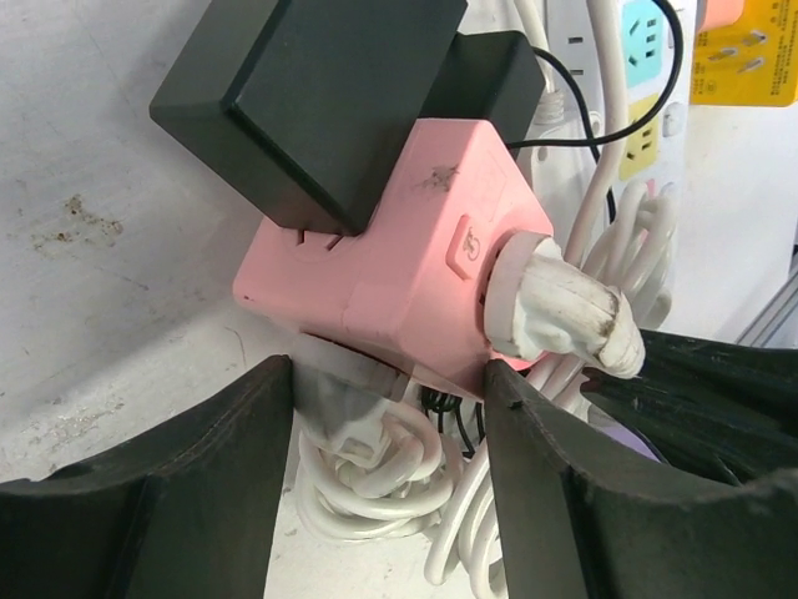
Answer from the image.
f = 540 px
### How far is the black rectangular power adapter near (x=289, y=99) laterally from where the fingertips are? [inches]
Left 0.7 in

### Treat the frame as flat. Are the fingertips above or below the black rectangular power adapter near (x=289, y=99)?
Below

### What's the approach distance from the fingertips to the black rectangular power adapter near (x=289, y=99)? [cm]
1.6 cm

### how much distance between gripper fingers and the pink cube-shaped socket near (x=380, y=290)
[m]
0.038 m

